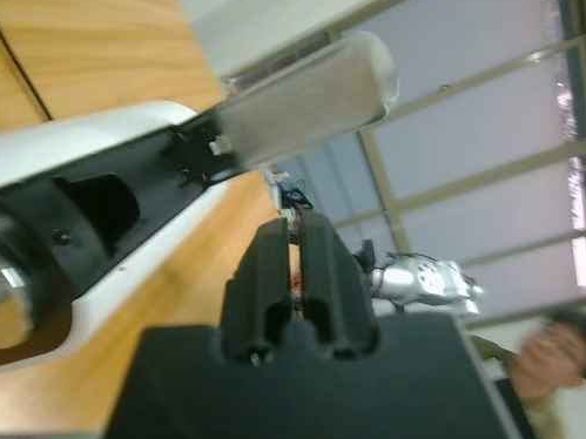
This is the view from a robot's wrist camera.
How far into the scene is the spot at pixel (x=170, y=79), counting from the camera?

71.9 cm.

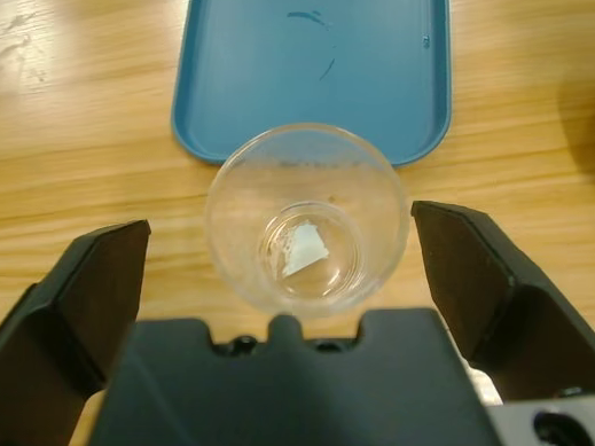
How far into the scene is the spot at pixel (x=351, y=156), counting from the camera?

13.8 cm.

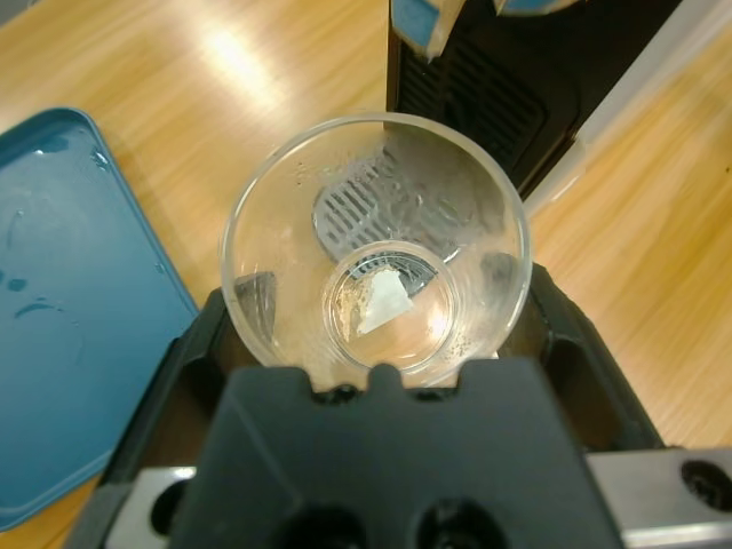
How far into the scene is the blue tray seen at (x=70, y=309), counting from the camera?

20.7 cm.

